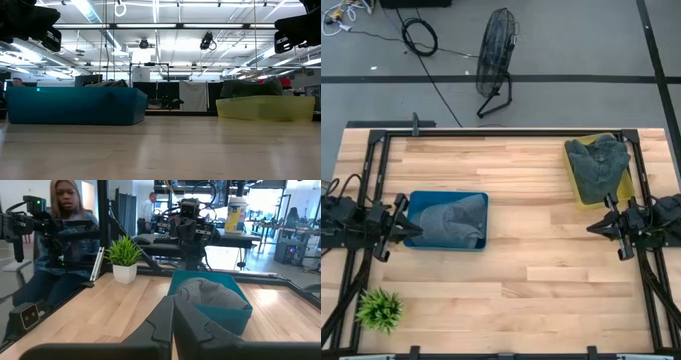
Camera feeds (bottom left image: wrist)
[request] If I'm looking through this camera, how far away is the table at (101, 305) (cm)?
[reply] Estimated at 51.9 cm.
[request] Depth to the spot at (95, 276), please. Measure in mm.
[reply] 715 mm, roughly.
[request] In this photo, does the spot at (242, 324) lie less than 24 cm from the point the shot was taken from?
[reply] Nope
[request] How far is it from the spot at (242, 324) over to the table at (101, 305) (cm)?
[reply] Looks like 35.8 cm.
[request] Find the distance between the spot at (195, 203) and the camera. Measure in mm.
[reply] Its depth is about 590 mm.
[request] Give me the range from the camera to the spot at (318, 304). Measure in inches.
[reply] Somewhere near 22.5 in.
